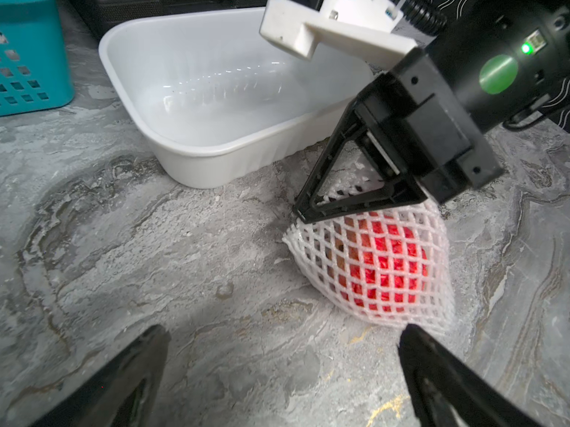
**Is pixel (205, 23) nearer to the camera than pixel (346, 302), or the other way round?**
pixel (346, 302)

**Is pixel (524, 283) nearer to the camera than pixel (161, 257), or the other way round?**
pixel (161, 257)

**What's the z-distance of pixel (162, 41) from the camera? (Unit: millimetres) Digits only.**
234

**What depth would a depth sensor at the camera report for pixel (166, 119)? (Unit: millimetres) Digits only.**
250

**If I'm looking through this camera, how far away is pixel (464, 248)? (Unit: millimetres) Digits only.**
263

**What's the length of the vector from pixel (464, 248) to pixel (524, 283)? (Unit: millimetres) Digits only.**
68

